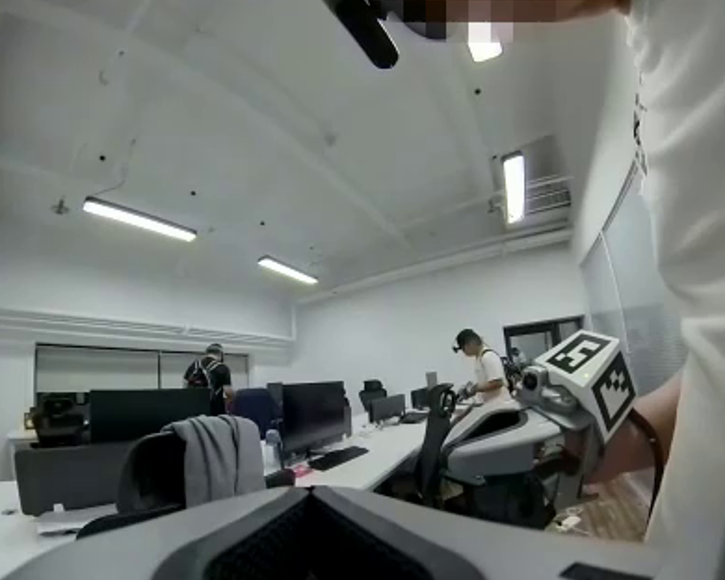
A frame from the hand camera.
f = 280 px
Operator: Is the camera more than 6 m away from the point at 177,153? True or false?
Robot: False.
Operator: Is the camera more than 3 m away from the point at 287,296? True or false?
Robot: True.
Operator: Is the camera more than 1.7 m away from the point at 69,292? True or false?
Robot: True.
